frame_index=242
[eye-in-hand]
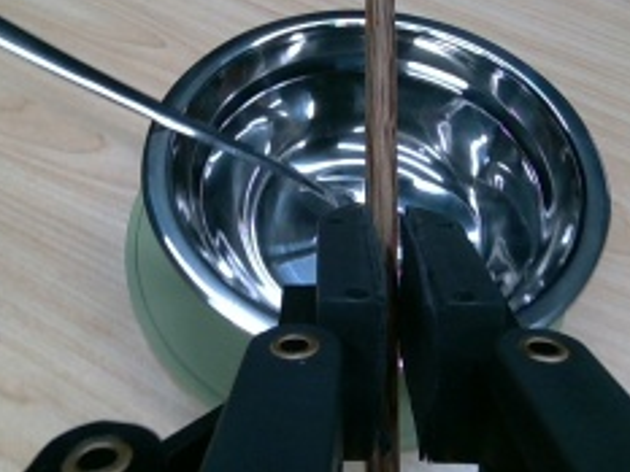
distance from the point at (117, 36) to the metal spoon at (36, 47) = 5.1 inches
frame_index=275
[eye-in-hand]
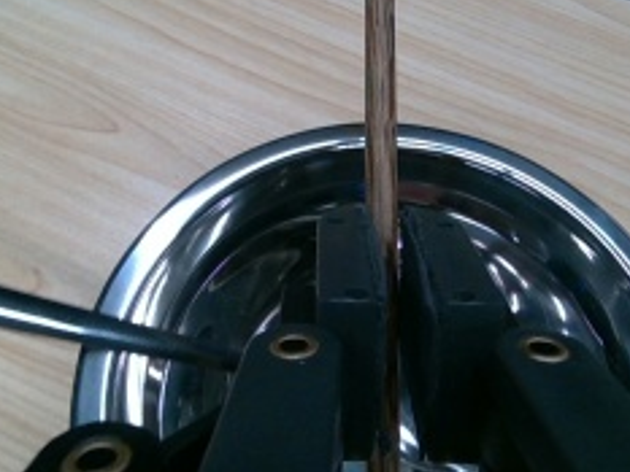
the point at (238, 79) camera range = 9.3 inches
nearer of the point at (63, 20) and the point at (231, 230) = The point at (231, 230)
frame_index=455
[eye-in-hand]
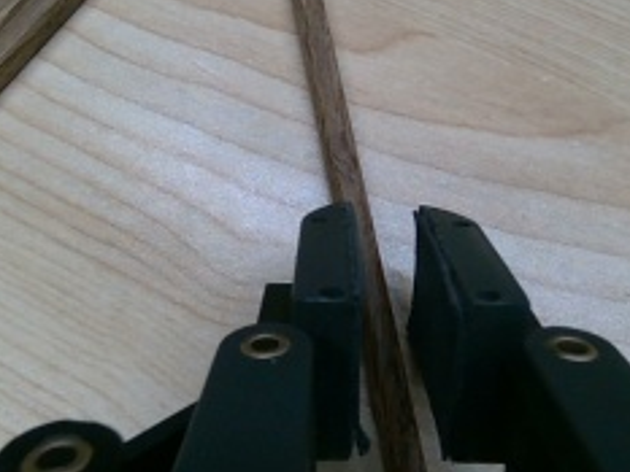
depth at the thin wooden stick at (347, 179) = 4.7 inches
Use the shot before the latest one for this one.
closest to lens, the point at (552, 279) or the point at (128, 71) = The point at (552, 279)
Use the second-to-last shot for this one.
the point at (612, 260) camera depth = 5.6 inches
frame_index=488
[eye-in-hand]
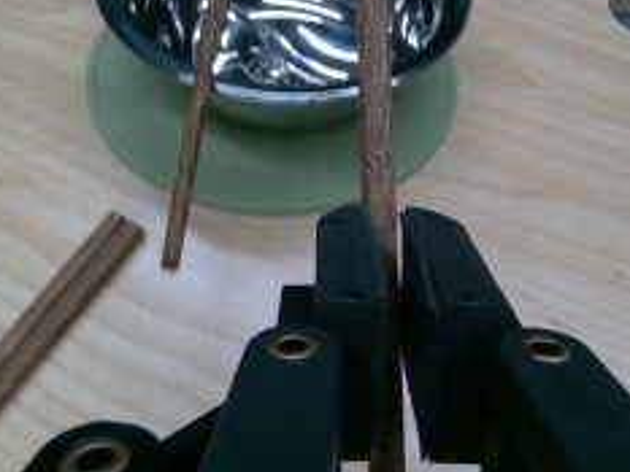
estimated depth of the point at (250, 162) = 9.0 inches
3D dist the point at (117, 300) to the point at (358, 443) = 5.5 inches
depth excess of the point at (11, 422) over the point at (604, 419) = 4.6 inches
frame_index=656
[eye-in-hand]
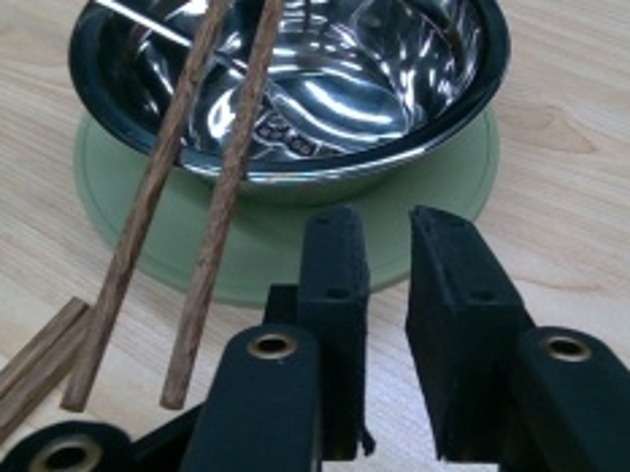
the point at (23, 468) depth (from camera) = 2.2 inches
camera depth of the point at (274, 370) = 2.6 inches
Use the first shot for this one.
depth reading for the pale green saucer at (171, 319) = 7.8 inches
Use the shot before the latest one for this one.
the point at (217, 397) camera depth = 7.2 inches
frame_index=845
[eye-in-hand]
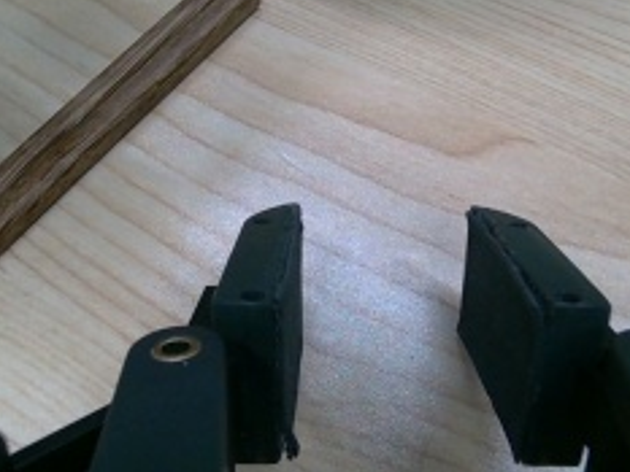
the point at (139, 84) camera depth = 5.4 inches
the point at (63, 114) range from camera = 5.2 inches
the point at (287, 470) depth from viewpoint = 3.9 inches
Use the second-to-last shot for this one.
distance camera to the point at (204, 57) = 6.7 inches
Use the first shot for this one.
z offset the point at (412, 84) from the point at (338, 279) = 5.2 inches
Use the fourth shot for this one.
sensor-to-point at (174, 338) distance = 7.6 inches
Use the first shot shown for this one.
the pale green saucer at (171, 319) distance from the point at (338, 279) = 4.9 inches
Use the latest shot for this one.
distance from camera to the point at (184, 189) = 5.0 inches
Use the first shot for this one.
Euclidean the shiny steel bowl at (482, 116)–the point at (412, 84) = 1.1 inches
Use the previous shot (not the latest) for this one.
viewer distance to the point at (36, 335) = 6.9 inches
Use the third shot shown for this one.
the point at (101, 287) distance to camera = 4.5 inches
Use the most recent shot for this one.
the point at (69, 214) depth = 4.9 inches
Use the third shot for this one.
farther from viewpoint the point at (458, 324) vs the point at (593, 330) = The point at (593, 330)
